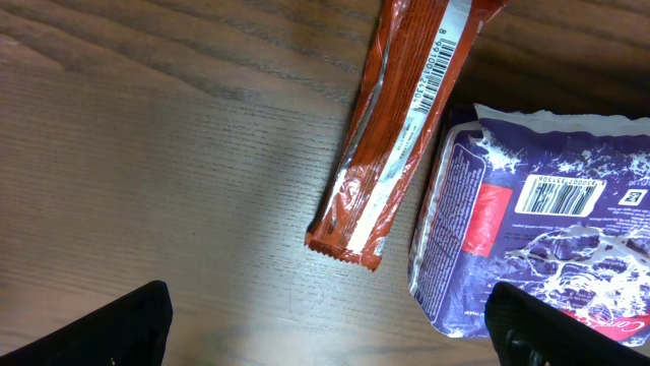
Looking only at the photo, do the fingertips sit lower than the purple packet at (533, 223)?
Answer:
yes
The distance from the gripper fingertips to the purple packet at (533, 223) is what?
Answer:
approximately 10.7 cm
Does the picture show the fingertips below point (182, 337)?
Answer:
no
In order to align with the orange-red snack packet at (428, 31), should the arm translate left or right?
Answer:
right
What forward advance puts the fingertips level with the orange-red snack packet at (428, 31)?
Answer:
approximately 7.8 cm
